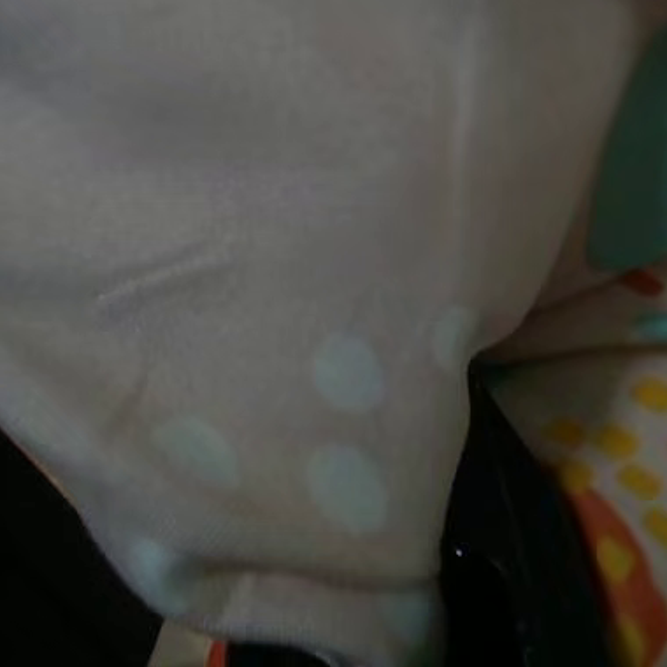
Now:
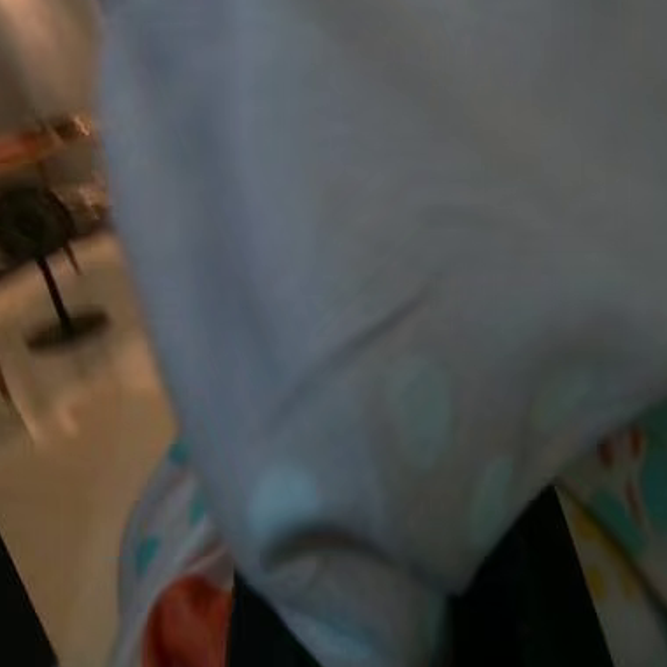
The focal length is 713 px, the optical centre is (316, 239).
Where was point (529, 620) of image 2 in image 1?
on the gripper
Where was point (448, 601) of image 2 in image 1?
on the gripper
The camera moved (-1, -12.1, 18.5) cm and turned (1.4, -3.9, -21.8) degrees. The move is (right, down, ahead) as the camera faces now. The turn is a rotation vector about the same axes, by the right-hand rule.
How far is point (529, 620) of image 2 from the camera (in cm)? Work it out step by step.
Same point in image 1: it moves with the camera, so can't triangulate
Depth ≈ 5.8 cm
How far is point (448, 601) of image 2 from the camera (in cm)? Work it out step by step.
Same point in image 1: it moves with the camera, so can't triangulate
Depth ≈ 6.2 cm
